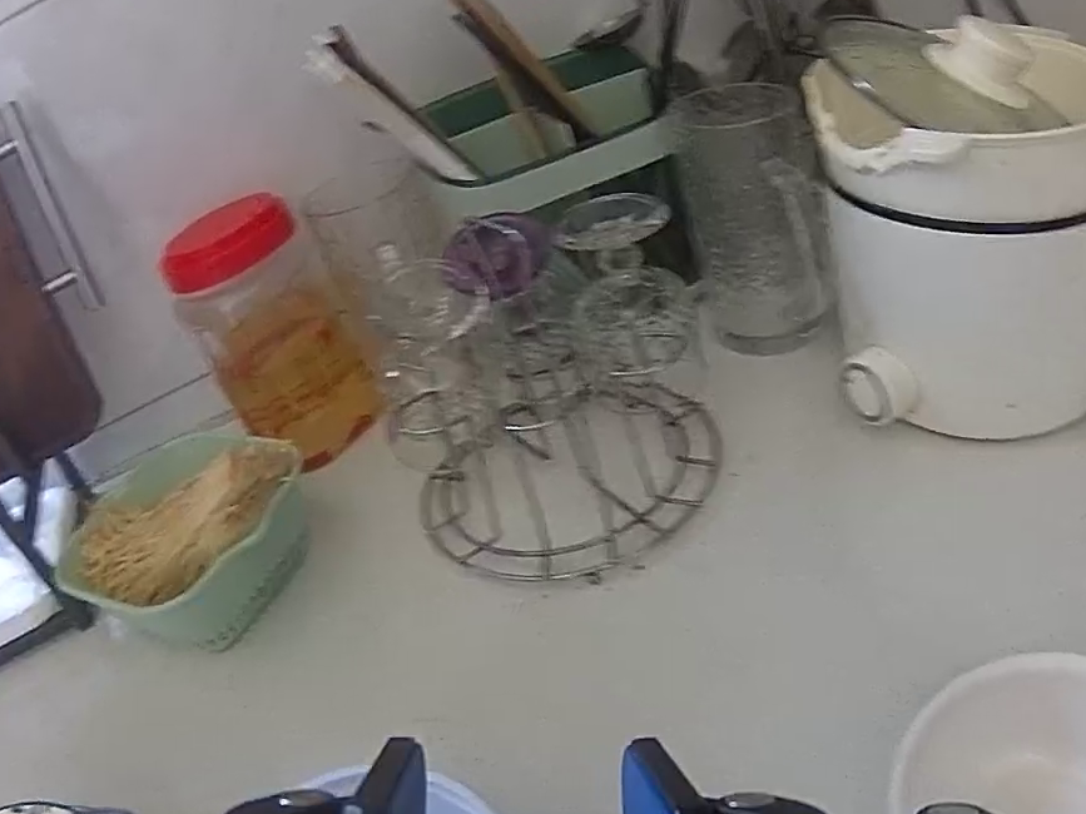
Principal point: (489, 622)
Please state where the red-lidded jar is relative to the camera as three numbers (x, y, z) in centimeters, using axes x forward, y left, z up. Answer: (52.7, 16.4, 15.3)
